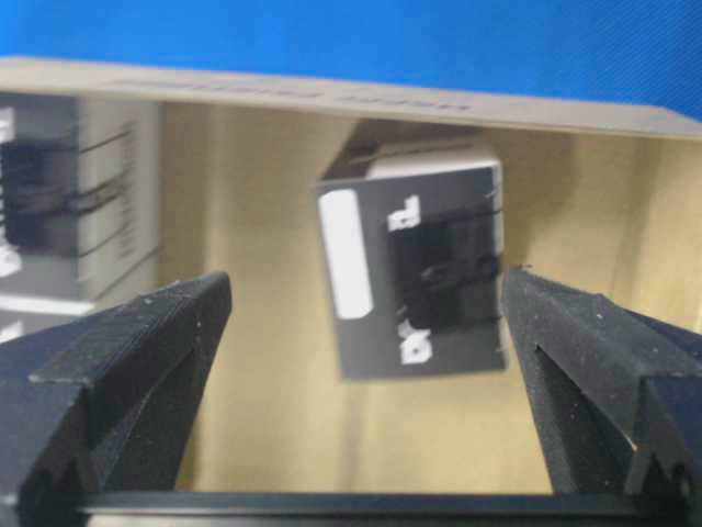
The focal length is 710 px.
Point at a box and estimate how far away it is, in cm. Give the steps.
Position in the image: (410, 211)
Edge pixels: (327, 266), (501, 251)
Span in the image = sqrt((501 - 327)**2 + (266 - 251)**2) = 175 px
True span ~ 4.7 cm
Depth = focal length * true span / span in the image = 710 * 4.7 / 175 = 19.1 cm
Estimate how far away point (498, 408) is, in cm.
26.1
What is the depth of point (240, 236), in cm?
25.0
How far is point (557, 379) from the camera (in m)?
0.130
